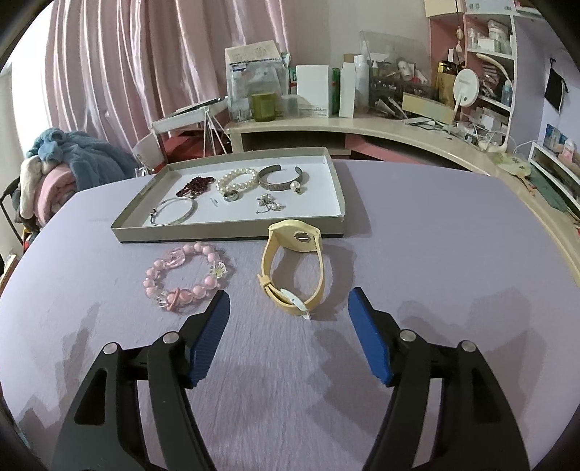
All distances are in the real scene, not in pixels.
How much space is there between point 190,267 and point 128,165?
1.162m

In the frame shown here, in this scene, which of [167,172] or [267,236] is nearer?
[267,236]

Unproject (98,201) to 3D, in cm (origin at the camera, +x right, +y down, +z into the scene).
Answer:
(-42.8, -7.5, 36.0)

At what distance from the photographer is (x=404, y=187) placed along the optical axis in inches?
11.53

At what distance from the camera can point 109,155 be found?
84.9 centimetres

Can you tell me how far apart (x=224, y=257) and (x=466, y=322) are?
0.238 meters

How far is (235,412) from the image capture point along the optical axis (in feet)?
0.361

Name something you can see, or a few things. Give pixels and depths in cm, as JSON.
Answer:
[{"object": "purple table", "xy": [435, 236], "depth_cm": 21.6}]

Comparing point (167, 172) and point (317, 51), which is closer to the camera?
point (167, 172)

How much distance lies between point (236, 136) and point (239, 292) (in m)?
0.575

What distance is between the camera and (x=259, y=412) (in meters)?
0.111

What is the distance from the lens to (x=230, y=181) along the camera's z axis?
13.20 inches

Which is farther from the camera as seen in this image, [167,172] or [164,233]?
[167,172]

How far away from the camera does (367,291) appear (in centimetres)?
17.6

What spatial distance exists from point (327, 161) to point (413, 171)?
0.505 ft

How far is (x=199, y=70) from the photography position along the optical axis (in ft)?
2.352

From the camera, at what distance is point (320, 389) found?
0.121m

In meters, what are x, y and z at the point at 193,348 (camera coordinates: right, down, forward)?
(-0.035, 0.041, 0.068)
